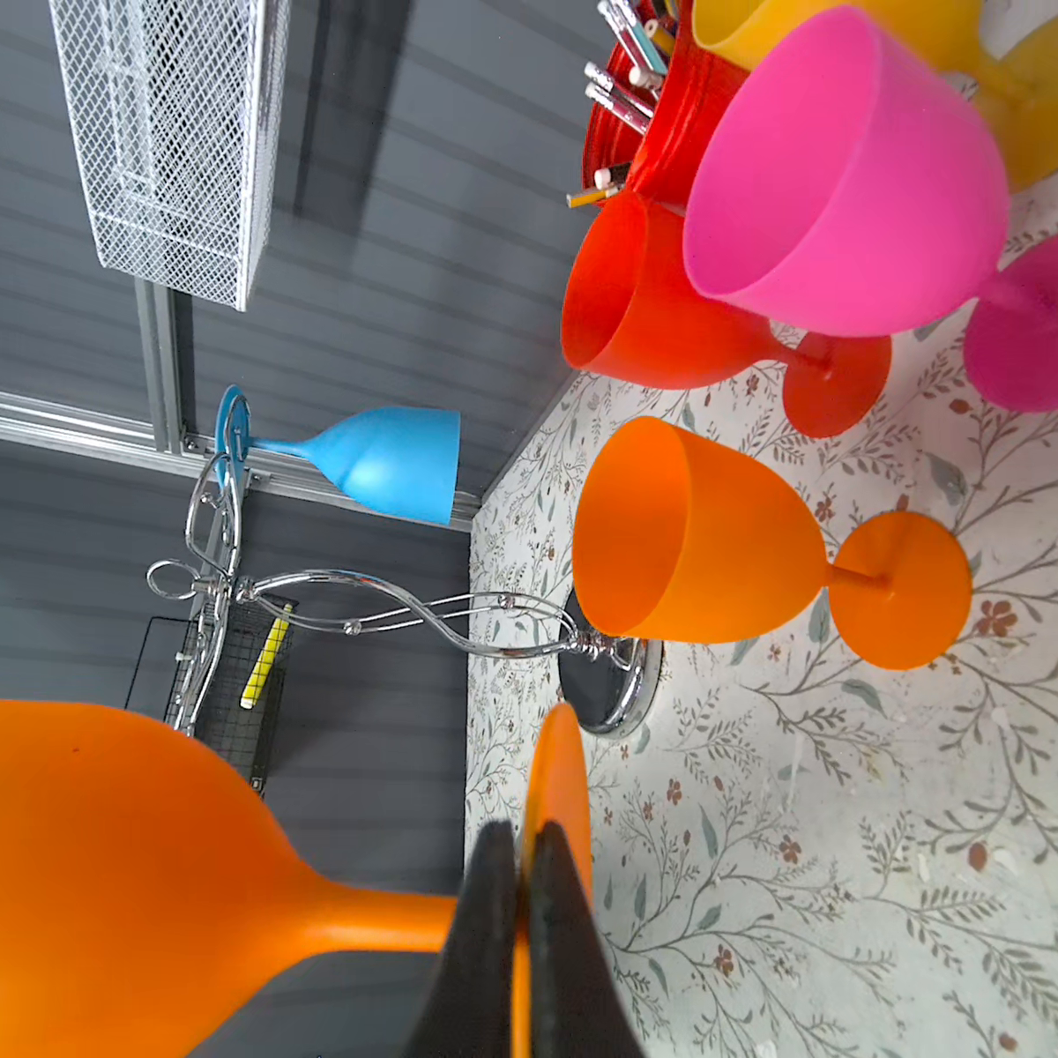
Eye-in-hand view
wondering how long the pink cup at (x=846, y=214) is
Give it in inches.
4.2 inches or so.
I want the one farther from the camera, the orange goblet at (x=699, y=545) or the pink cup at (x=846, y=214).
The more distant is the orange goblet.
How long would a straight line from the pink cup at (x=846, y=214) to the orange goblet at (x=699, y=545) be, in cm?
Somewhere around 10.2 centimeters.
